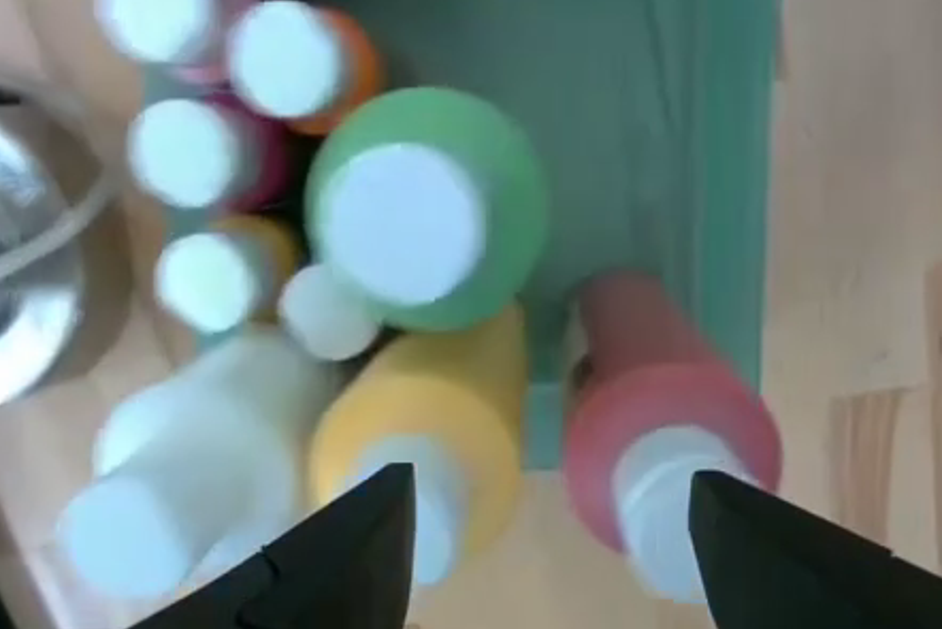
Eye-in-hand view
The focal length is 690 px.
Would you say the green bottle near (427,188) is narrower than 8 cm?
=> Yes.
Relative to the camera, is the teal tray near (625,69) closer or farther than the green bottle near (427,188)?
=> Farther.
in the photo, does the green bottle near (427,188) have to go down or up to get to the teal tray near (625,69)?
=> Up.
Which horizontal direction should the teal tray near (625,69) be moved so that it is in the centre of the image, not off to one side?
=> Left.
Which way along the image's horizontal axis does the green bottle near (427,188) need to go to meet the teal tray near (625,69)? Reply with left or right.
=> Right.
